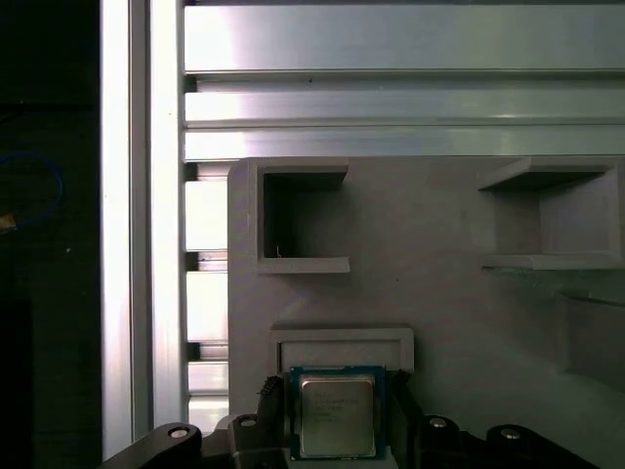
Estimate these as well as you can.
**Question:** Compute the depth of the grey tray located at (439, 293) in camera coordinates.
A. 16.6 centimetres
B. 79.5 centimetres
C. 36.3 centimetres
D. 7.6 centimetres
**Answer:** A. 16.6 centimetres

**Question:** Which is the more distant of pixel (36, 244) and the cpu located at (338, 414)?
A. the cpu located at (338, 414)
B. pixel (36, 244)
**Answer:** B. pixel (36, 244)

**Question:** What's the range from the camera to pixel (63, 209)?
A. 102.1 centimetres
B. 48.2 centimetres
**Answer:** A. 102.1 centimetres

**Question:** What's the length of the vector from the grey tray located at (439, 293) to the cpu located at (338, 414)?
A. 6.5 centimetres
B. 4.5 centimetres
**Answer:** A. 6.5 centimetres

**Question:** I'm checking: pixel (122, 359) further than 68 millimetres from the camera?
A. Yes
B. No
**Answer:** A. Yes

